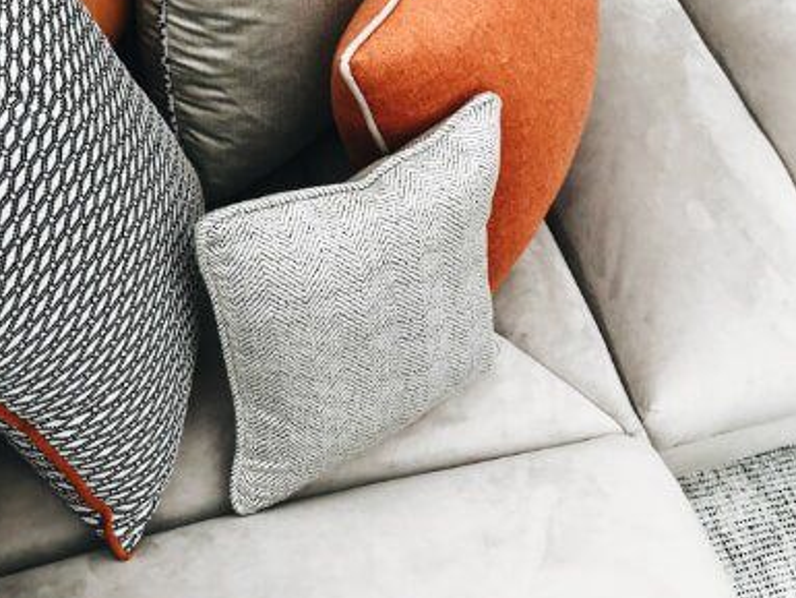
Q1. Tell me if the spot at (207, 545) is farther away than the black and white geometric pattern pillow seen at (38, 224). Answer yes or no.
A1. Yes

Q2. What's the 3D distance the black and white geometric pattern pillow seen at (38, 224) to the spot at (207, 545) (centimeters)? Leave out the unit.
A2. 38.7

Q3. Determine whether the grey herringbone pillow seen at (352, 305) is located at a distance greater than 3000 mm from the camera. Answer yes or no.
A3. No

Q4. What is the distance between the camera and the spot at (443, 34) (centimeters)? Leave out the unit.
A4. 114.5

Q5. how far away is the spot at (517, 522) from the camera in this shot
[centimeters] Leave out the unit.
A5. 123.7

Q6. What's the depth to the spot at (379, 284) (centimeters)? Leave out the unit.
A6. 111.8

